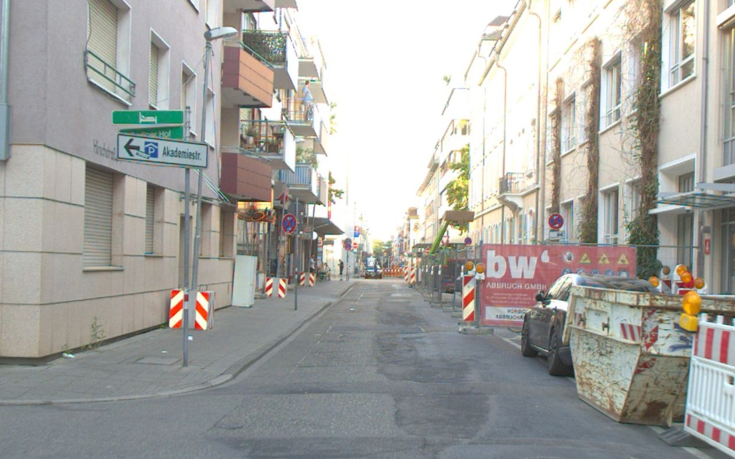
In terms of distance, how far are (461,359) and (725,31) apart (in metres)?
10.3

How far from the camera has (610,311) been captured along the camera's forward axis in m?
10.4

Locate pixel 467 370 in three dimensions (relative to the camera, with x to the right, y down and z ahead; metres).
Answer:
(1.43, 1.92, 14.32)

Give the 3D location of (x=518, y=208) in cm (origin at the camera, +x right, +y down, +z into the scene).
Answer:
(775, -103, 5183)

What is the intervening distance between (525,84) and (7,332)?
1603 inches

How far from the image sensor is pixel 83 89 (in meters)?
15.0

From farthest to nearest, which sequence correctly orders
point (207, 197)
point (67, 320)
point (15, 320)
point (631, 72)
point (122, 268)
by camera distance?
1. point (631, 72)
2. point (207, 197)
3. point (122, 268)
4. point (67, 320)
5. point (15, 320)

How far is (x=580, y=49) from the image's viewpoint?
33.8 meters

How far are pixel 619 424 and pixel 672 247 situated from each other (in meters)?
17.0

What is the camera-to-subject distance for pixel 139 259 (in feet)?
60.8

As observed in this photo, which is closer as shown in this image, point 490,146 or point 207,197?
point 207,197

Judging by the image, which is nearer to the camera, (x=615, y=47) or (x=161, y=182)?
(x=161, y=182)

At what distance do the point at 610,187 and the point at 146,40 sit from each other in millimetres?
17862

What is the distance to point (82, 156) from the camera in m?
15.0

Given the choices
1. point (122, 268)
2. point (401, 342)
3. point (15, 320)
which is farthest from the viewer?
point (401, 342)

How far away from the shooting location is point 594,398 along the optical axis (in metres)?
11.1

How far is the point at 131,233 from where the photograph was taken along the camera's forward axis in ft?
59.0

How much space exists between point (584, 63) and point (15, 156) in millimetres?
26664

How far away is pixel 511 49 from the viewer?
56090 millimetres

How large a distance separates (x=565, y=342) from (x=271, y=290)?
28.5 m

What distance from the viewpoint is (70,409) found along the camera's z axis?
10625mm

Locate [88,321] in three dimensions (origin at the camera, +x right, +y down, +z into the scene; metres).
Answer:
(-4.25, 1.35, 15.49)
